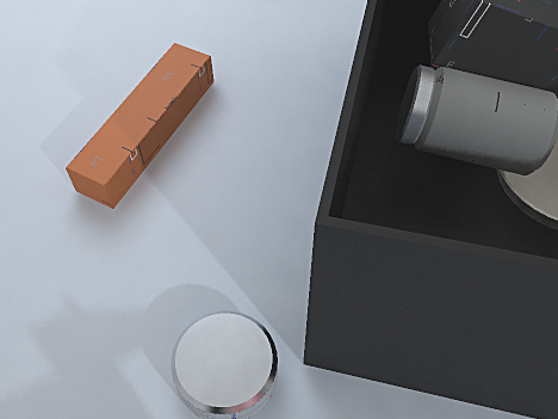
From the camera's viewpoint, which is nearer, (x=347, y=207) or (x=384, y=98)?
(x=347, y=207)

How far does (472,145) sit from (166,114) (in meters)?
0.295

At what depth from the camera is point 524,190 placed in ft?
2.063

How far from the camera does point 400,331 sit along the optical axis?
445 millimetres

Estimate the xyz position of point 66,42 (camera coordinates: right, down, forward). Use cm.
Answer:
(-25.4, -19.9, 75.9)

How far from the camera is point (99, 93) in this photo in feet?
2.338

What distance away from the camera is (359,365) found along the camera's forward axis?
0.514 m

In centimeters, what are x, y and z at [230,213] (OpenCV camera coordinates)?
(-4.7, 0.4, 62.4)

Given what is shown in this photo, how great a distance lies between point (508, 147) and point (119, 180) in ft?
1.145

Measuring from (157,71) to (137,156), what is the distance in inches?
4.15

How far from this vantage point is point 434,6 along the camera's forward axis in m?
0.695

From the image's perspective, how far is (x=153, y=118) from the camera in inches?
25.15

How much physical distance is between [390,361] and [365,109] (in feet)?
0.978

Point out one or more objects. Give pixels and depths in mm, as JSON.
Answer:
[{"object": "can", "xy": [224, 367], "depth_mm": 503}, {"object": "box", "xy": [141, 125], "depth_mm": 634}]

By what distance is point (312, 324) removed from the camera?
469mm

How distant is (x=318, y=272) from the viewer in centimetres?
40.3
